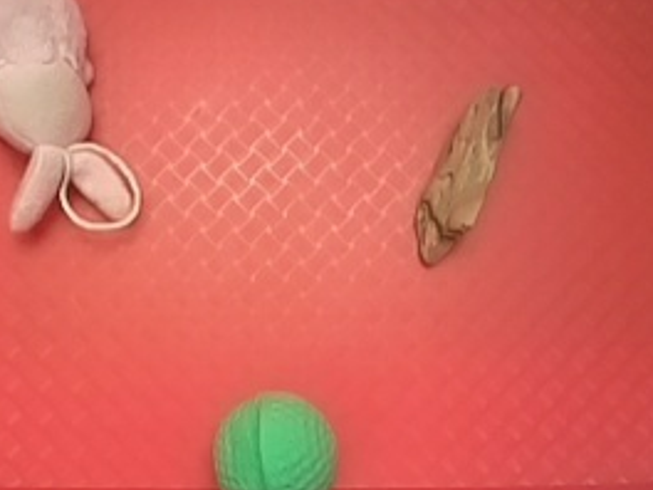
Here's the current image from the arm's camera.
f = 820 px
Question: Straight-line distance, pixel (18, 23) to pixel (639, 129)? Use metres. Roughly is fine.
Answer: 0.22

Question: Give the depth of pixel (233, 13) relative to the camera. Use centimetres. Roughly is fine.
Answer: 31

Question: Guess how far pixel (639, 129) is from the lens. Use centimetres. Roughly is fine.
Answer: 32

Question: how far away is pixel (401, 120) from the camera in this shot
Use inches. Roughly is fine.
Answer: 12

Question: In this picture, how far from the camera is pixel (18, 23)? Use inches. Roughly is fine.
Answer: 10

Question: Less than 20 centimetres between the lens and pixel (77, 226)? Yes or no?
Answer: No.

